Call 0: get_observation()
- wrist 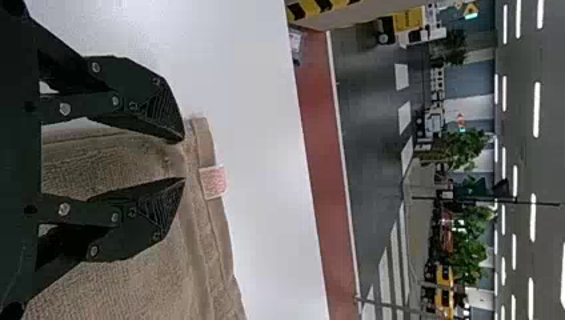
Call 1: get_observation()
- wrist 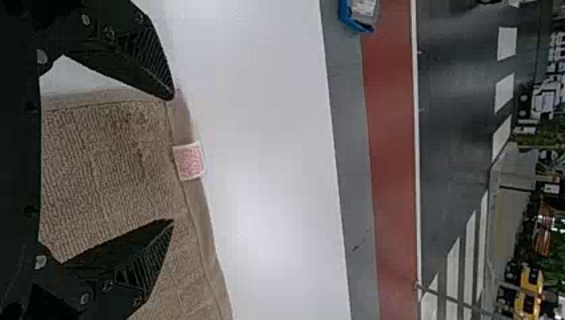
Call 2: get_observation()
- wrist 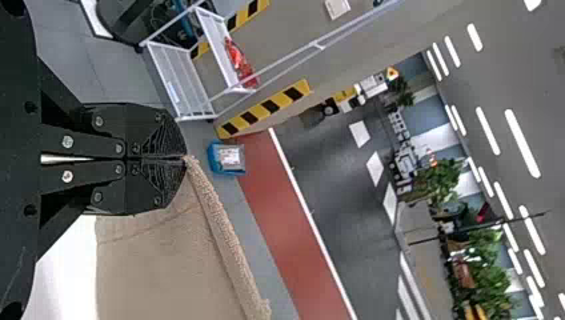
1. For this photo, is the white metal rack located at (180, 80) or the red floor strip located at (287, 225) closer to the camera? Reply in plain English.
Going with the white metal rack.
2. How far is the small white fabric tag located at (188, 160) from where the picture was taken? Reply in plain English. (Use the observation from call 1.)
Somewhere near 21.6 cm.
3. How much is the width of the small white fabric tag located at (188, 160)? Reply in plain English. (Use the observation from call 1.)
Maybe 1.9 cm.
